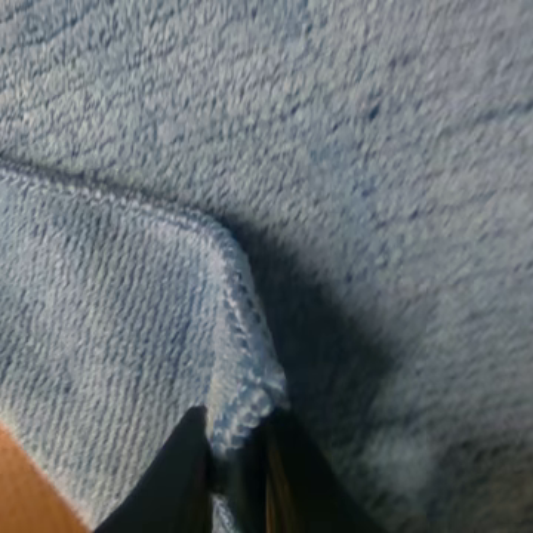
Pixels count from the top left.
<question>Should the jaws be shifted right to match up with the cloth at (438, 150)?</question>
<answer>Yes.</answer>
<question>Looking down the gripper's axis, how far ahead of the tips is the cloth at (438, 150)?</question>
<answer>1.9 cm along the approach axis.</answer>
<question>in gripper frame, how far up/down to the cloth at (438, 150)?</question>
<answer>It's 5.3 cm up.</answer>
